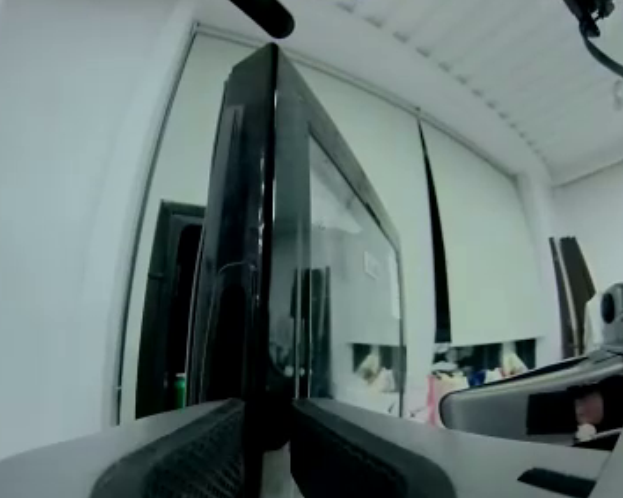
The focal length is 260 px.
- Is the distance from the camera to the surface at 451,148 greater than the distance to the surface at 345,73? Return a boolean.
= True
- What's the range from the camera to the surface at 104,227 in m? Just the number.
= 0.66
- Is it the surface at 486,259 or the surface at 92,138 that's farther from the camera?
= surface at 486,259
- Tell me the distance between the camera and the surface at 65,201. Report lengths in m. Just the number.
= 0.62
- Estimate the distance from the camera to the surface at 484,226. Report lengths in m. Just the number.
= 2.13
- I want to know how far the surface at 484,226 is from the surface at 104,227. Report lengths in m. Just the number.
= 2.56
